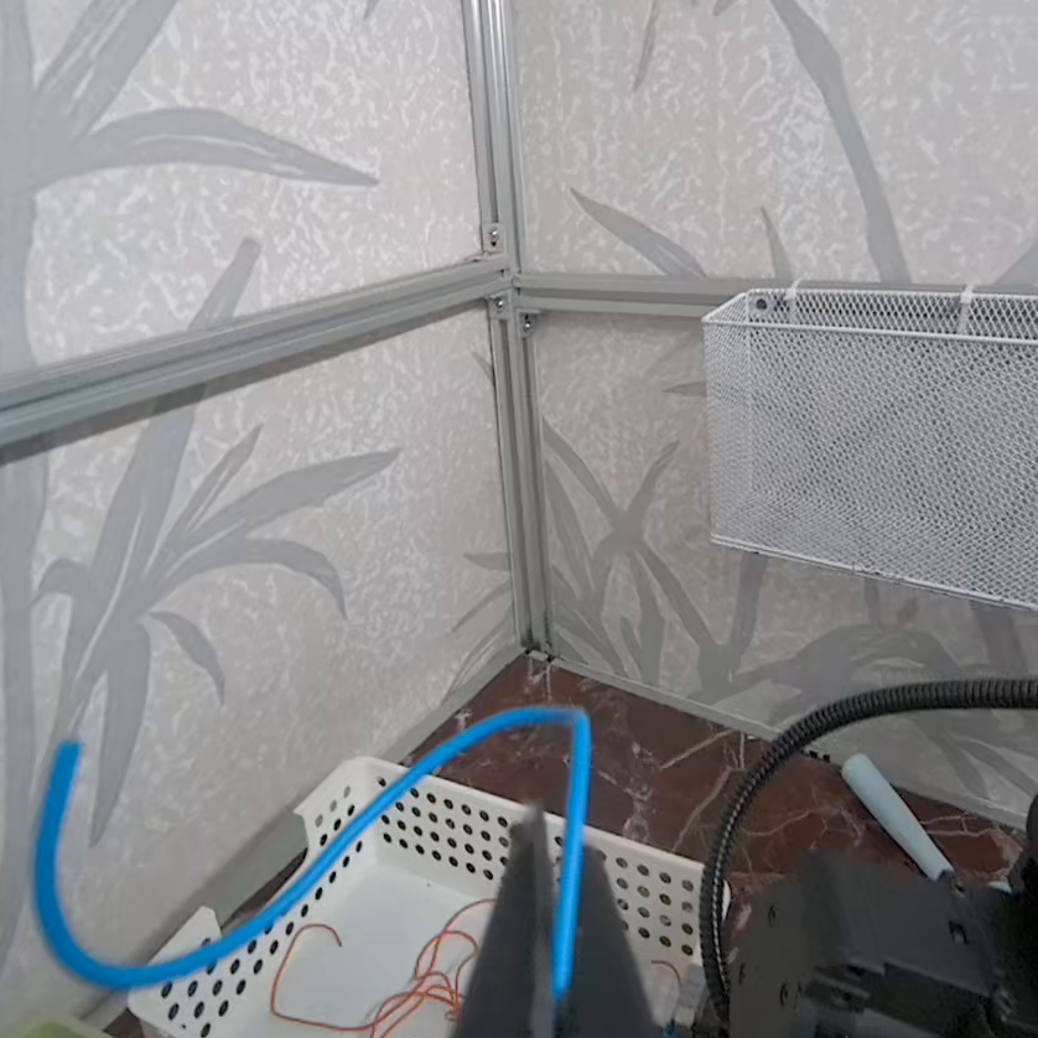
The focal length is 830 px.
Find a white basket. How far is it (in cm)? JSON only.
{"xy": [1003, 449], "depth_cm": 60.7}
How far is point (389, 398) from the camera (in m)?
0.76
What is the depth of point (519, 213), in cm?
83.5
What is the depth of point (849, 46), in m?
0.63
